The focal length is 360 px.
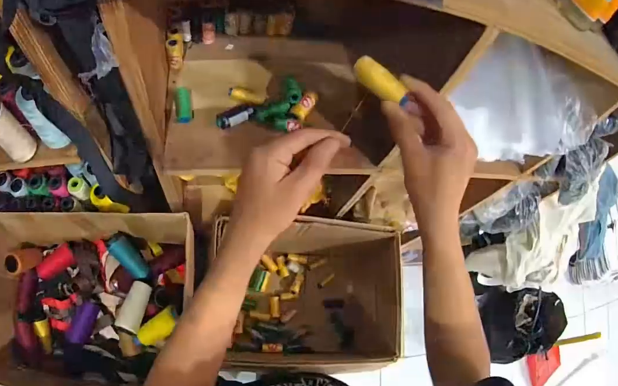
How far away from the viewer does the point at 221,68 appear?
566mm

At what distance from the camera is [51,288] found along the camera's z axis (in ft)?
2.088

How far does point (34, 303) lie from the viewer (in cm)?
60.7

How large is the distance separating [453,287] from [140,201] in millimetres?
450

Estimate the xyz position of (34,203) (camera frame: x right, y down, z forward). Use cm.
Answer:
(-54.9, 1.4, 57.0)

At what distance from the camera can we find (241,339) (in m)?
0.823

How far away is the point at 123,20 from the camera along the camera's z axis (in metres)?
0.257

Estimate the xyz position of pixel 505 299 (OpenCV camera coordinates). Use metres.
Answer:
(0.986, 0.476, 1.500)

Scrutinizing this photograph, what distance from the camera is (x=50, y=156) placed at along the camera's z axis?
0.424m

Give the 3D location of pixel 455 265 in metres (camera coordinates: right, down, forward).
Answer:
(0.141, 0.064, 0.315)

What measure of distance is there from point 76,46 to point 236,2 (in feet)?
1.085

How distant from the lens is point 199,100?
1.719ft

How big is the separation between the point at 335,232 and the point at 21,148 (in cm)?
57.5

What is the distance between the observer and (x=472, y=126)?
1.487 ft

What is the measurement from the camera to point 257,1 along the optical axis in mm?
535
